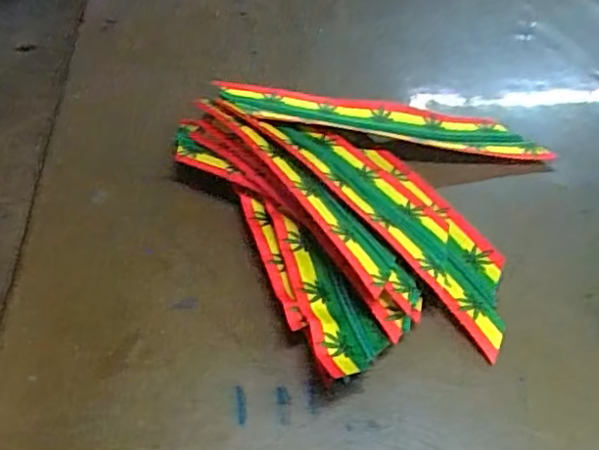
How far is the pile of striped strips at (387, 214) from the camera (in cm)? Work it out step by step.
Endpoints: (173, 157), (554, 157)
Physical span ~ 20.1 cm
Span in the image = 554 - 173 = 381 px
Focal length ~ 640 px
Distance from the camera = focal length * physical span / span in the image = 640 * 20.1 / 381 = 33.8 cm
